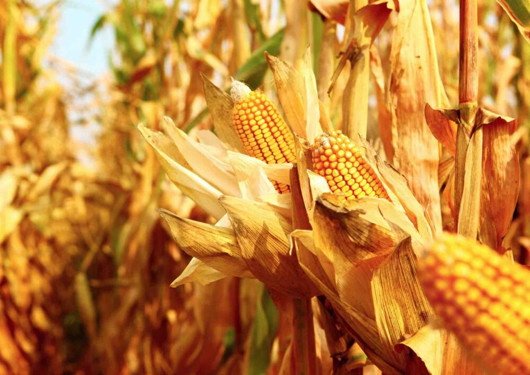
From where the picture was taken, the brown withered leaf near (498, 178) is about sixty-nine centimetres away.
From where the picture was taken, the corn cob near (262, 128) is about seventy-one centimetres away.
From where the picture was taken, the spot at (243, 219) is about sixty-six centimetres away.
